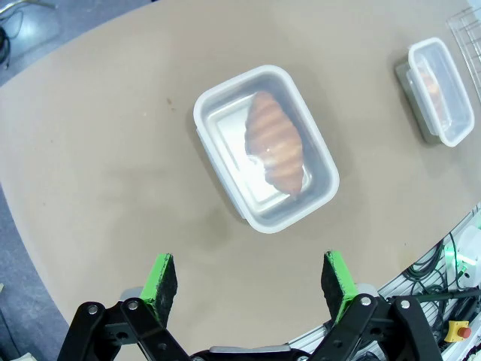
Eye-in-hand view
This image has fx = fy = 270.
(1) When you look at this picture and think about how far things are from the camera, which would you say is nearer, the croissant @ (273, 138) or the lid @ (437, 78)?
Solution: Looks like the croissant.
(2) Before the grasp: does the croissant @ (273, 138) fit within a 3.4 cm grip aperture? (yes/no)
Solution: no
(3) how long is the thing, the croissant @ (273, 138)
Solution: I make the croissant @ (273, 138) about 12.2 cm.
